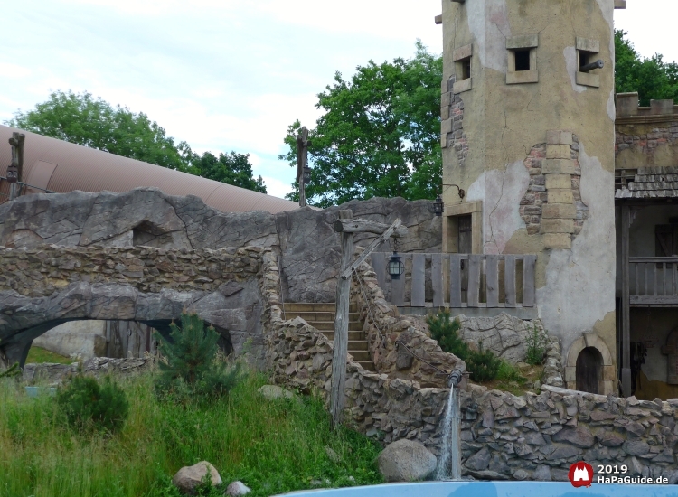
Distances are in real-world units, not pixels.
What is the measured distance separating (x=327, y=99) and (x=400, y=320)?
1952 cm

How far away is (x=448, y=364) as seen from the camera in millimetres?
12180

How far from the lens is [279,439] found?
429 inches

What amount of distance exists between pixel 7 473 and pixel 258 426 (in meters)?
3.21

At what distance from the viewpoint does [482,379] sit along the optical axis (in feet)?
46.4

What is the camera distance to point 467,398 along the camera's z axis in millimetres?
10992

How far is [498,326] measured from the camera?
1617 centimetres

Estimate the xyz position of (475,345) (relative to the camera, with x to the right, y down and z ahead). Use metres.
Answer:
(2.52, 1.79, 15.63)

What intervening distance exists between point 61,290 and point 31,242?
3.08m

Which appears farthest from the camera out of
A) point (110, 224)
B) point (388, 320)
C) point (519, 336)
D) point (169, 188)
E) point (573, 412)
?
point (169, 188)

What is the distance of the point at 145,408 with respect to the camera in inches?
438

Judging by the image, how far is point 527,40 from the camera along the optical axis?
17109 mm

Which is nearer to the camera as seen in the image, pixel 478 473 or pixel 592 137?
pixel 478 473

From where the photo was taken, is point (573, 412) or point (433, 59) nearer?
point (573, 412)

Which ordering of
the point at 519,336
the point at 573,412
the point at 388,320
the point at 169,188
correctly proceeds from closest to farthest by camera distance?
1. the point at 573,412
2. the point at 388,320
3. the point at 519,336
4. the point at 169,188

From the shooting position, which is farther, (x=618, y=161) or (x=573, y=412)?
(x=618, y=161)

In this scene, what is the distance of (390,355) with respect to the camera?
12961 mm

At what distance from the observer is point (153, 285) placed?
710 inches

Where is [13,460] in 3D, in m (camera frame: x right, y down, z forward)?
(-3.62, 2.35, 9.42)

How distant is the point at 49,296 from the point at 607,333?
37.8 ft

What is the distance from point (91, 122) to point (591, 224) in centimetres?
3082

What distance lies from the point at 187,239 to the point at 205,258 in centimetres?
255

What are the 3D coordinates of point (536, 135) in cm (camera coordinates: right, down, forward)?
(395, -225, 1698)
